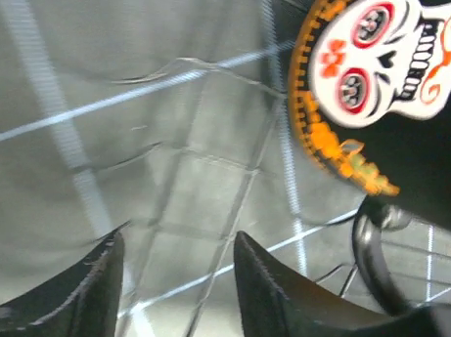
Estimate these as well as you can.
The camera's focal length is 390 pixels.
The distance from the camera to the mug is 11 centimetres.
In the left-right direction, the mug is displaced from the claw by 7 centimetres right.
